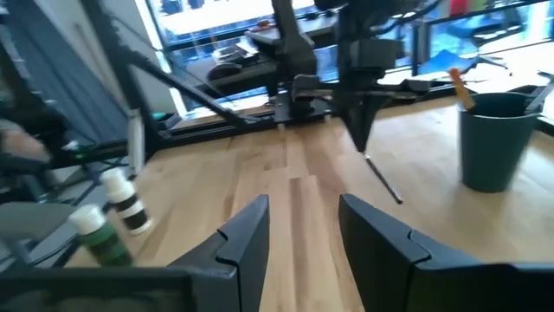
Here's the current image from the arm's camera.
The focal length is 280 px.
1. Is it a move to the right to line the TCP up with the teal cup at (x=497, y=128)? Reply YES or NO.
YES
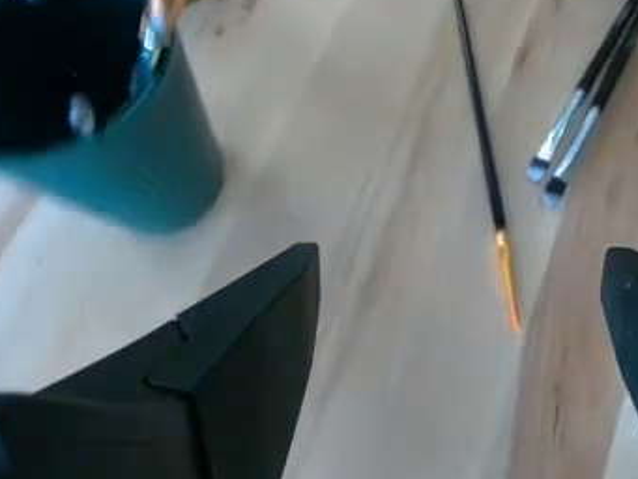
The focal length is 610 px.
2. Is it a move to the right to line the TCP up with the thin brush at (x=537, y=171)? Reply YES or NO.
YES
